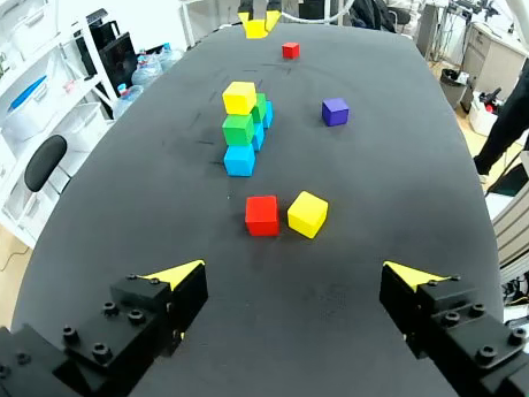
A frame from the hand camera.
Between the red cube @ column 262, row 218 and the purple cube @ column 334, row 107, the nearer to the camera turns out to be the red cube.
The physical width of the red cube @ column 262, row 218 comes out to 0.031m.
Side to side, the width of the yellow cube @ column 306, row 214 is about 0.037m.
